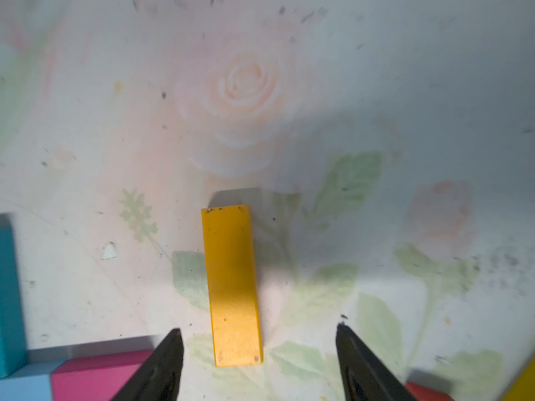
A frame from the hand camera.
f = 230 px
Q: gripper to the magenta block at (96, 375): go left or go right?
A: The magenta block at (96, 375)? left.
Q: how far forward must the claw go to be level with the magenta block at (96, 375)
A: 1.9 centimeters from the fingertips.
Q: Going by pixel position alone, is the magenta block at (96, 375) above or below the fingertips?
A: In the 2D image, the magenta block at (96, 375) is below the fingertips.
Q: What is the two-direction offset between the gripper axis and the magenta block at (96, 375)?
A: You'd move 10.2 centimeters to the left and 6.4 centimeters down.
